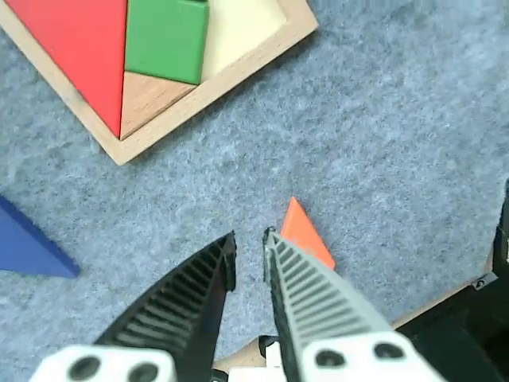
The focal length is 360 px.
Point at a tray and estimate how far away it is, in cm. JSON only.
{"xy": [239, 73], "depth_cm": 17.1}
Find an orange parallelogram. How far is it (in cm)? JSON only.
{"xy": [306, 234], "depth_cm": 19.9}
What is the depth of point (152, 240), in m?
0.212
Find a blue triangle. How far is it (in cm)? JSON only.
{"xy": [28, 247], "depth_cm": 20.7}
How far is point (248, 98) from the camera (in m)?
0.182
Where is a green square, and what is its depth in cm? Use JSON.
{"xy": [165, 40], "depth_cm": 16.5}
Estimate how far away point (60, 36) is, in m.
0.165
